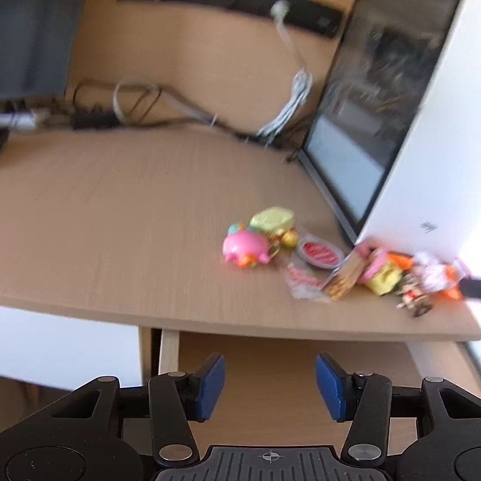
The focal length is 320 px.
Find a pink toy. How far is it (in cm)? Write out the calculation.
Position in the image: (246, 247)
Opposite edges: (222, 249), (269, 246)
Size in pixels = √((269 − 222)² + (249 − 246)²) = 47 px
True size ≈ 5.3 cm
Depth = focal length × true size ÷ size in pixels = 320 × 5.3 ÷ 47 = 36.1 cm
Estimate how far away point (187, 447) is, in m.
0.062
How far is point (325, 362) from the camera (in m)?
0.124
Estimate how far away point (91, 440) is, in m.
0.059
